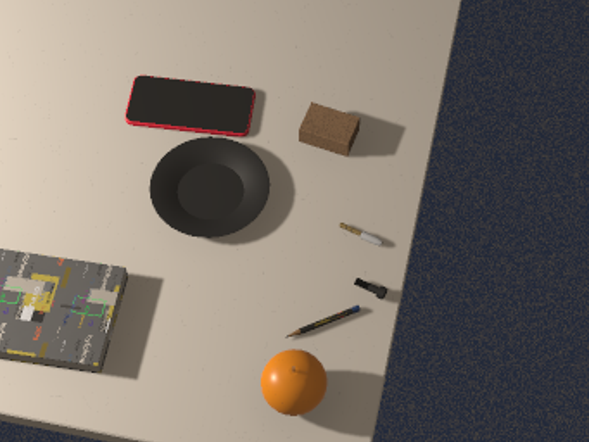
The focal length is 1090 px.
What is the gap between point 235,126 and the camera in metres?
1.42

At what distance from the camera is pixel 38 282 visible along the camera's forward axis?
1.29 metres

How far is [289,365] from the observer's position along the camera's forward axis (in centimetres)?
119.0

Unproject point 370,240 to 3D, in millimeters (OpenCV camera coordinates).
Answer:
(93, 24, 1334)

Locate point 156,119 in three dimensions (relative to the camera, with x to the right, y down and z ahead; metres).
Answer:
(-0.174, -0.128, 1.425)

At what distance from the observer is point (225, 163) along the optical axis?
1395 mm

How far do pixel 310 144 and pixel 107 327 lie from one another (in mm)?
350

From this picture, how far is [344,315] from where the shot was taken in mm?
1286

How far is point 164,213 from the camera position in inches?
53.13

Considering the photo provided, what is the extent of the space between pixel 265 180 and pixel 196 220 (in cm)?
9.8

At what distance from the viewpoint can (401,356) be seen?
201.1cm

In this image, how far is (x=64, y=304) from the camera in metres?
1.28
